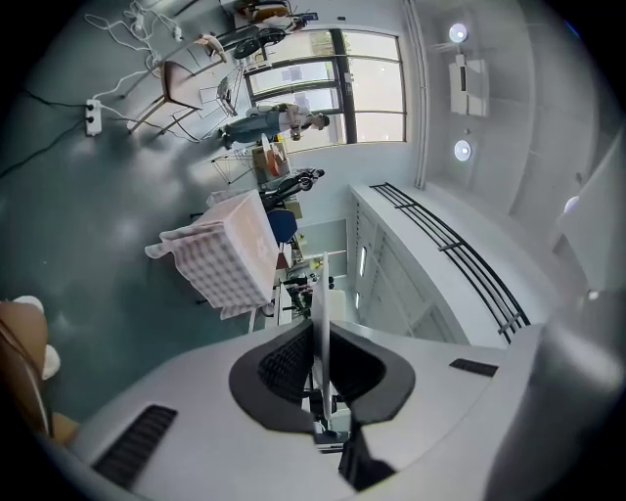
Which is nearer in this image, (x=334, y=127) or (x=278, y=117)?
(x=278, y=117)

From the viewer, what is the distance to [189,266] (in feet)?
2.184

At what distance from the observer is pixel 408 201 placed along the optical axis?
330.4cm

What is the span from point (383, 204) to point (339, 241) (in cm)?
277.3

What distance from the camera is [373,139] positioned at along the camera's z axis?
3556 millimetres

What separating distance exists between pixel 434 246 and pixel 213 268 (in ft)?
8.748

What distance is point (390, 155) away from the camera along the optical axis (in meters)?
3.678

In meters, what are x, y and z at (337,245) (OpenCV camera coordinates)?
(0.926, -0.139, 5.738)

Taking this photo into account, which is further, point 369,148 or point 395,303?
point 369,148

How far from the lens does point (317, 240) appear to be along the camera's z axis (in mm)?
5484

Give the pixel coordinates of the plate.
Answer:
(320, 303)

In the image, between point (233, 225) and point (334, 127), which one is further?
point (334, 127)

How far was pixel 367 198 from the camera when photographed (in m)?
3.303

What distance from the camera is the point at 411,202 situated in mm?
3243

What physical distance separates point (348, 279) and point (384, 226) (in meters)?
4.690

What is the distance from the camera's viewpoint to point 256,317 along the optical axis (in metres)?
1.909

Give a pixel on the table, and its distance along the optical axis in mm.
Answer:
[230, 257], 660 mm

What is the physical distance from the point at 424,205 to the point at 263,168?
13.774 ft

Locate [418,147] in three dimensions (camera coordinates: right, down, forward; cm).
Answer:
(311.8, -305.5, 336.9)
